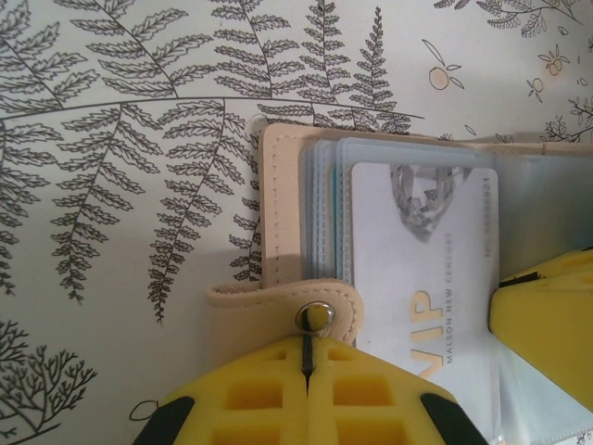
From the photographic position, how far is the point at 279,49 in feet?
0.327

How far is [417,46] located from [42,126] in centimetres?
11.0

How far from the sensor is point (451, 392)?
0.107 meters

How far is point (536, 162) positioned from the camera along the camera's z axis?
124 millimetres

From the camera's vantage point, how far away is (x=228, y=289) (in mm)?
92

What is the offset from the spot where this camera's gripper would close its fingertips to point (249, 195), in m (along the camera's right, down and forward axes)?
(-0.015, -0.042, 0.001)

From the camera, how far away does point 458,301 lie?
107 mm

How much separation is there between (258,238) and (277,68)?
0.047m

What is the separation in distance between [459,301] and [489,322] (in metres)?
0.016

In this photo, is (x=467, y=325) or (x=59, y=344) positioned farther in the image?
(x=467, y=325)

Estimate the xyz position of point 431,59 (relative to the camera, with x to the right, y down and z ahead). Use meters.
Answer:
(0.044, -0.055, 0.121)

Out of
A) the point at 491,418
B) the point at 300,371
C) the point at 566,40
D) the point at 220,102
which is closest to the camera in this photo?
the point at 300,371

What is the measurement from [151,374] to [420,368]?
0.235ft

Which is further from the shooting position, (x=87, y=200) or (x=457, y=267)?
(x=457, y=267)

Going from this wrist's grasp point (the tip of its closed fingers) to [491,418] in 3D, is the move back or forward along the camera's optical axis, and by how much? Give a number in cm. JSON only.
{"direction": "forward", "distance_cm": 2.0}

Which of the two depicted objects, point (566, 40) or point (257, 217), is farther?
point (566, 40)

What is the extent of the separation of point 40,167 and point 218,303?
0.049 meters

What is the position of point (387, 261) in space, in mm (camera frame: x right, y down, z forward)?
(24, 10, 97)

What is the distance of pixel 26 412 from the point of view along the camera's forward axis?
0.075 metres

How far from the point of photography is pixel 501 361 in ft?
0.379

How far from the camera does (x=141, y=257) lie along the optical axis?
0.084m

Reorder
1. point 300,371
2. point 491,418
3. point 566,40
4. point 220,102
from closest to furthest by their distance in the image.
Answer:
point 300,371, point 220,102, point 491,418, point 566,40

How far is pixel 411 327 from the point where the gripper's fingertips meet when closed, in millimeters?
31

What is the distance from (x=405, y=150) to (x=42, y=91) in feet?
0.291

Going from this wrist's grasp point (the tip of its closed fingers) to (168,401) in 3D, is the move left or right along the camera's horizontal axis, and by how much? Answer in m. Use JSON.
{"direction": "left", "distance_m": 0.025}

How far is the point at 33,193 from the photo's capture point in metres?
0.076

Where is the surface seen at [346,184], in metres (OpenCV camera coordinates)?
(0.012, -0.010, 0.093)
